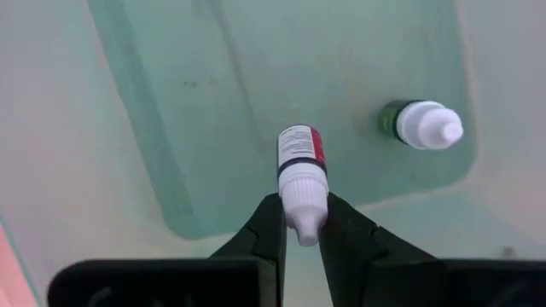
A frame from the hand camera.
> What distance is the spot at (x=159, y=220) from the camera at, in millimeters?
Roughly 148 millimeters.
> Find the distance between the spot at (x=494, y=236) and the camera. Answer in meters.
About 0.132 meters from the camera.
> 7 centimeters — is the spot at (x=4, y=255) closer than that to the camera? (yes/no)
No
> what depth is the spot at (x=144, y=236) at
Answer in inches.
Approximately 5.9 inches.
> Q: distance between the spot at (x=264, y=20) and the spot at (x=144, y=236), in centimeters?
Roughly 12.8 centimeters in a straight line.
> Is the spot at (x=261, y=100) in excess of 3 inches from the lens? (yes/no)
Yes
